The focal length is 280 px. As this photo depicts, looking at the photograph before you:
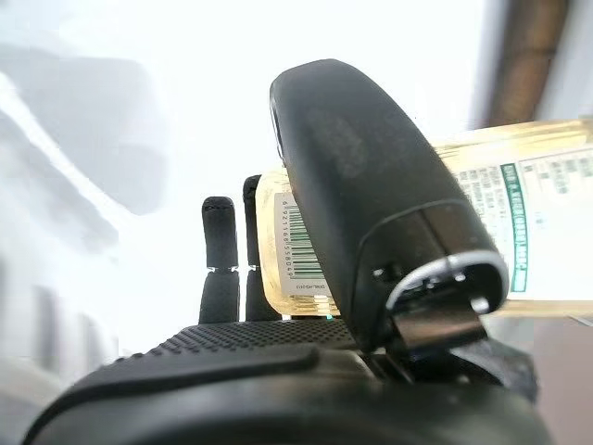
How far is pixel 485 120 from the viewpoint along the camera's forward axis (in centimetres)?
27.8
